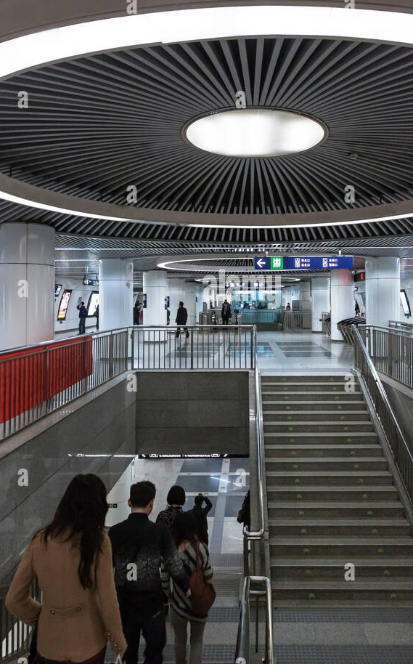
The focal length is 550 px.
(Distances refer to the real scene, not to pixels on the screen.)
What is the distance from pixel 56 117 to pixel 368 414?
8.65 m

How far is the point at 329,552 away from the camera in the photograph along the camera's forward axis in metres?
8.81

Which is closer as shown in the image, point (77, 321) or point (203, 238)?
point (203, 238)

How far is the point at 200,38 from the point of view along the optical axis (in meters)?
3.56

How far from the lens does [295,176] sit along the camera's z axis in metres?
9.93

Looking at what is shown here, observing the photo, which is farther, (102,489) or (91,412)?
(91,412)

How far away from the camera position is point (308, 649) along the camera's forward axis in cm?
680

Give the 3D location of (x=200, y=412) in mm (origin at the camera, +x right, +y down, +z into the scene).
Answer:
(-129, 2034, 14135)

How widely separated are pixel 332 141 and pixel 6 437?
584 centimetres

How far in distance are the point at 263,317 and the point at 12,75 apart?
3861 cm

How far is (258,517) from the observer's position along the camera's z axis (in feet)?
29.0

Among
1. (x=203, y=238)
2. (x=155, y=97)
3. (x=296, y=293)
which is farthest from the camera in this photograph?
(x=296, y=293)

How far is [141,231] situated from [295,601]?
28.8ft

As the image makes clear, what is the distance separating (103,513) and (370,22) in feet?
10.7

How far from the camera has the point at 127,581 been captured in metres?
3.54

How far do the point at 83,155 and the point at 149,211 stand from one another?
3.24m

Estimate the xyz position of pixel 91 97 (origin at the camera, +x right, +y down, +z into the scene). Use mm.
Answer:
(-1221, -2497, 5943)

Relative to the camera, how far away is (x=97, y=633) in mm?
2935

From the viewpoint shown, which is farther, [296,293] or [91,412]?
[296,293]

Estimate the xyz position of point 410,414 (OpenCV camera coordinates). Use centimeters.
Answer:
(388, 156, 1029)

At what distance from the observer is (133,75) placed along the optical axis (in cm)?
530

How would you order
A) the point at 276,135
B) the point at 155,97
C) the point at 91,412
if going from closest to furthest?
1. the point at 155,97
2. the point at 276,135
3. the point at 91,412

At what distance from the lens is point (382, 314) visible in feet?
63.4
